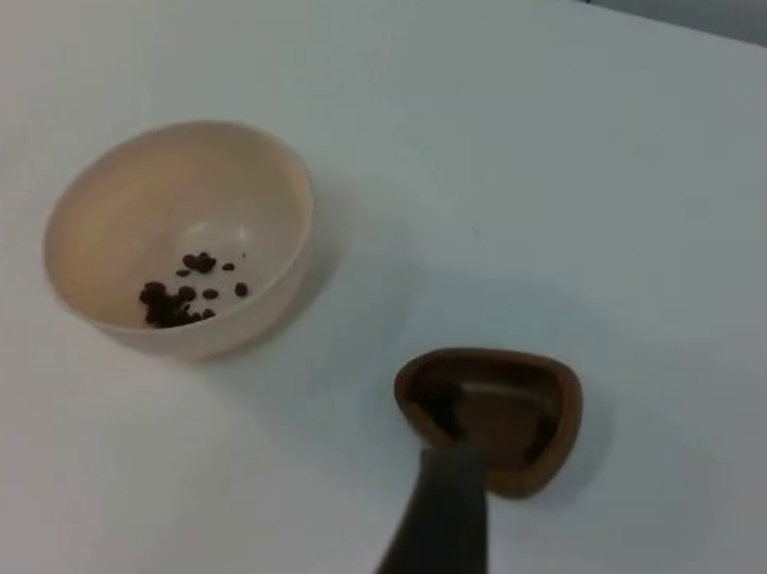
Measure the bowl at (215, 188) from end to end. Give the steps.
True size ≈ 14.4 cm
Edges: (49, 220), (308, 252)
Apparent size = √((308 - 49)² + (252 - 220)²) = 261 px
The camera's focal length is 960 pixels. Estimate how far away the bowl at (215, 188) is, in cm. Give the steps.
Depth = focal length · true size / apparent size = 960 · 14.4 / 261 = 53.0 cm
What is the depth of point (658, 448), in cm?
47.2
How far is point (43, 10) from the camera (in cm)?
74.8
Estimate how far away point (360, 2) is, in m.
0.710
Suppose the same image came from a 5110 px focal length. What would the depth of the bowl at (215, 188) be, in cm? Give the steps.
Depth = focal length · true size / apparent size = 5110 · 14.4 / 261 = 281.9 cm
